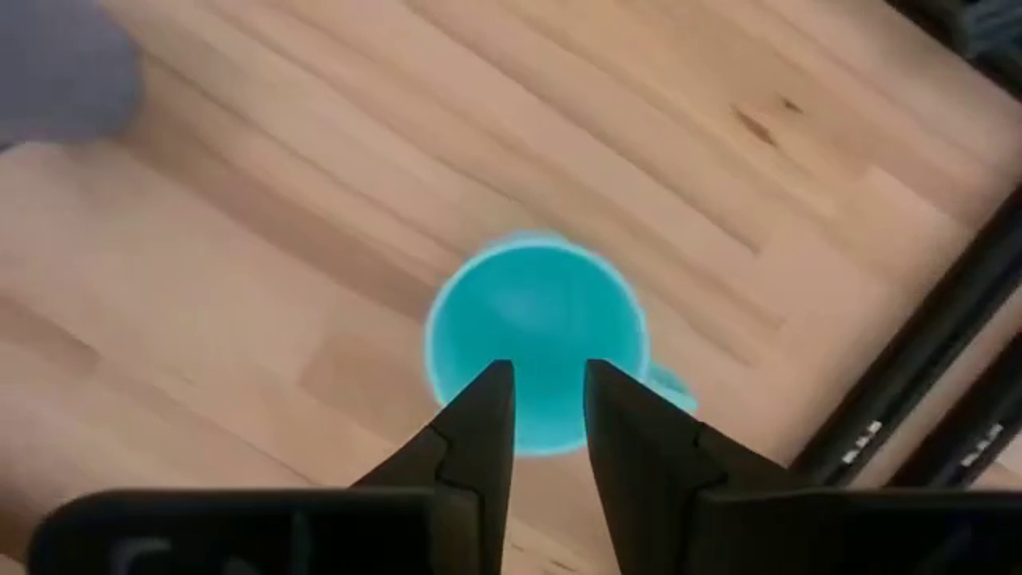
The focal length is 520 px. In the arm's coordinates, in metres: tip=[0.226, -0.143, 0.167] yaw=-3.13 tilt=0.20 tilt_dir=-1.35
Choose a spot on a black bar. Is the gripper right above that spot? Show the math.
Black bar: at (978, 285)
Going straight down, the gripper lands at: (543, 270)
Gap right in the picture ≈ 0.243 m
Gap up in the picture ≈ -0.008 m
Picture right, in the arm's axes = (cos(yaw), sin(yaw)) = (cos(-3.13), sin(-3.13)) = (-1.000, -0.012)
Picture up, in the arm's axes = (-sin(yaw), cos(yaw)) = (0.012, -1.000)
Move = gap right · picture right + gap up · picture up = 0.243 · (-1.000, -0.012) + (-0.008) · (0.012, -1.000) = (-0.243, 0.005) m
New position = tip + move = (0.226, -0.143) + (-0.243, 0.005) = (-0.017, -0.138) m
Distance to move = √((-0.243)² + 0.005²) = 0.243 m
Lined up (within 0.02 m)? 0.243 ≥ 0.02, so no
